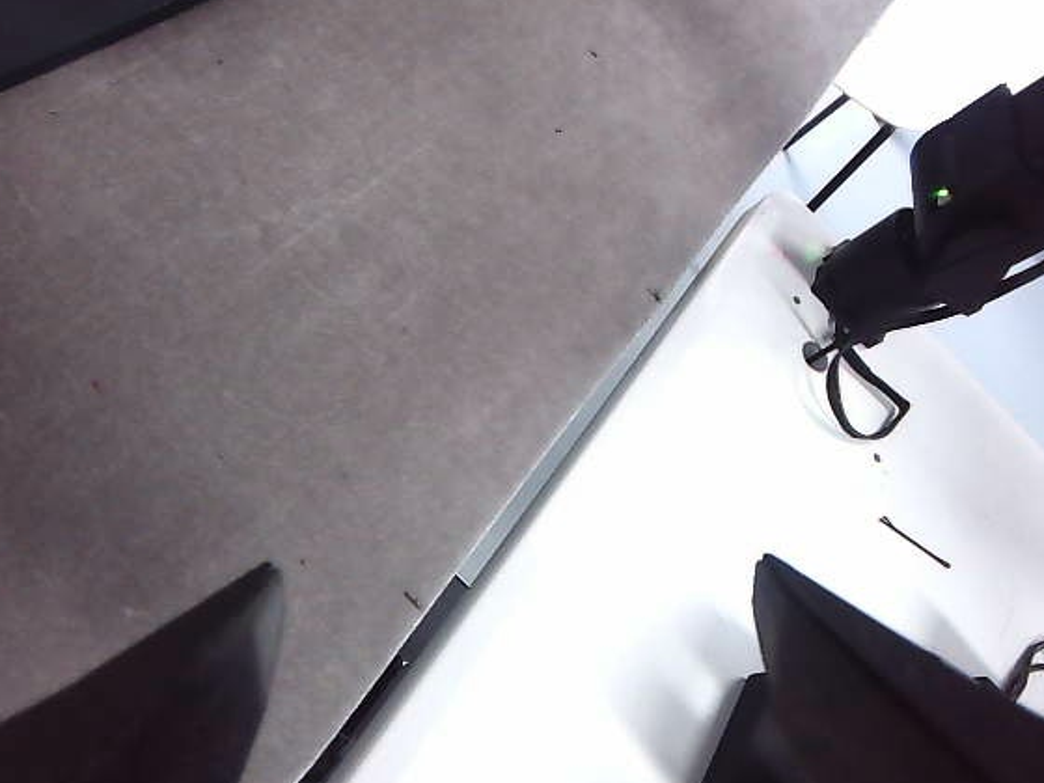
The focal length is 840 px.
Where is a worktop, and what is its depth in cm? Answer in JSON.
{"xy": [286, 343], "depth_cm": 34.2}
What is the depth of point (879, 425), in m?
0.50
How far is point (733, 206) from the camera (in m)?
0.52
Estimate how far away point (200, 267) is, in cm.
33.6
